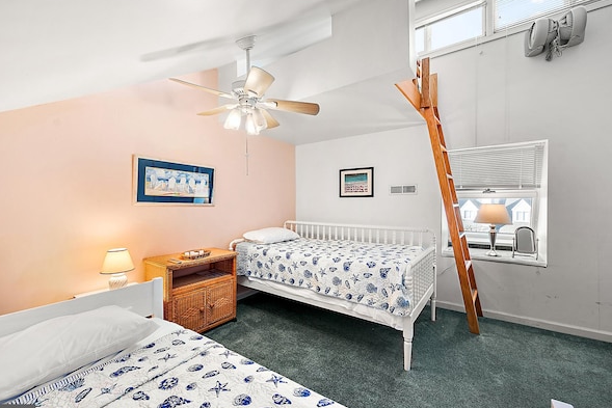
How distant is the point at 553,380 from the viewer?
1.91 m

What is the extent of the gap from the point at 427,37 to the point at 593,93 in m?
1.77

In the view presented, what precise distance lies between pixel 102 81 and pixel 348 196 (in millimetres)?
3027

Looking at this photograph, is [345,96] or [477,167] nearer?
[345,96]

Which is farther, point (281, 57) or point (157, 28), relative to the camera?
point (281, 57)

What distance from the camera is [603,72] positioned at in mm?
2444

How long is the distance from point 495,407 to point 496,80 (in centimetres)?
302

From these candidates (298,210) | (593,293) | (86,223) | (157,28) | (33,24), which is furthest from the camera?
(298,210)

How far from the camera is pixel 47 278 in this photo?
185 centimetres

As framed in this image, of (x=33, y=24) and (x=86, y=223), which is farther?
(x=86, y=223)

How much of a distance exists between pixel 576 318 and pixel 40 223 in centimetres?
472

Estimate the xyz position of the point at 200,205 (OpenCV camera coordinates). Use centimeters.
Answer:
(-124, 1, 291)

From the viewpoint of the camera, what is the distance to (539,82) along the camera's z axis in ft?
8.81

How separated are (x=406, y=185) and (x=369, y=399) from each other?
2418mm

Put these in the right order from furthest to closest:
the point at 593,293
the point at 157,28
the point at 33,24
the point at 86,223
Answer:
the point at 593,293
the point at 86,223
the point at 157,28
the point at 33,24

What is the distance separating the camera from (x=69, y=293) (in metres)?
1.96

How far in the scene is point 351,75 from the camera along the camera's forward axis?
83.8 inches

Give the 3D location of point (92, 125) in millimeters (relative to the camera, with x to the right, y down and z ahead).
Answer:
(-1801, -666, 2085)

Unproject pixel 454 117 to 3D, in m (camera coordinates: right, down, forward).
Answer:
(1.73, -1.01, 3.09)

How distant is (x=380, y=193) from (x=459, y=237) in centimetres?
119

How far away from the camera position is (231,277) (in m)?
2.72

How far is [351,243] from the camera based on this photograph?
10.8 feet

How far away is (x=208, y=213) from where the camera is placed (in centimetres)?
302
